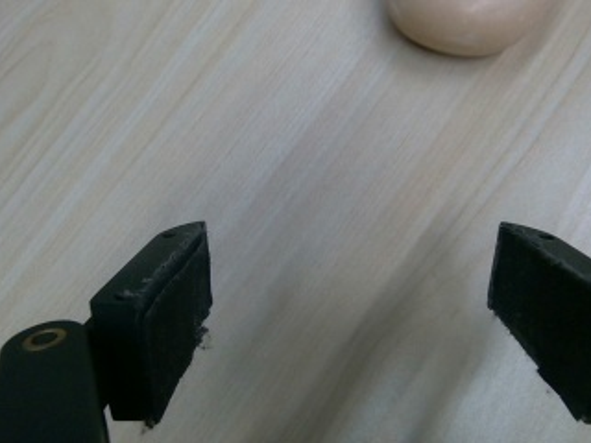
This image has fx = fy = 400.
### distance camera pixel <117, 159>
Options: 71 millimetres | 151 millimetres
151 millimetres

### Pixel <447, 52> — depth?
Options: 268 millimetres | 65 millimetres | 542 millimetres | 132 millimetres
132 millimetres

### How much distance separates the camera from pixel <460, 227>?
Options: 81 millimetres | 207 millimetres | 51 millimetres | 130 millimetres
130 millimetres

